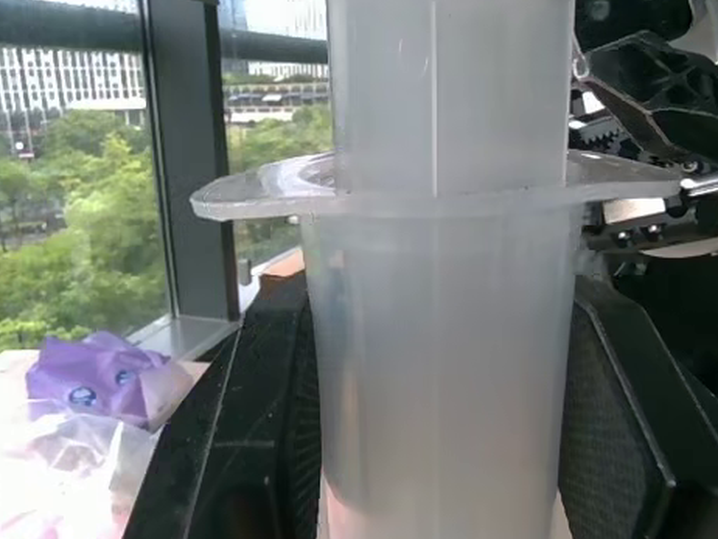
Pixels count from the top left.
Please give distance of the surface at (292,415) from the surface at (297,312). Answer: approximately 1.7 cm
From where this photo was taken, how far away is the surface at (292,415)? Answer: approximately 6.7 cm
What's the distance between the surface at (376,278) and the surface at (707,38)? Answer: approximately 21.1 cm
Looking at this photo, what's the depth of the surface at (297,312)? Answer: approximately 8.1 cm
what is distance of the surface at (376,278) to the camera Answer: approximately 7.1 cm
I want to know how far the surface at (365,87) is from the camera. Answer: approximately 6.8 cm
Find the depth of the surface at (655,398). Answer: approximately 6.2 cm
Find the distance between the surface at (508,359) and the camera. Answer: approximately 7.3 cm
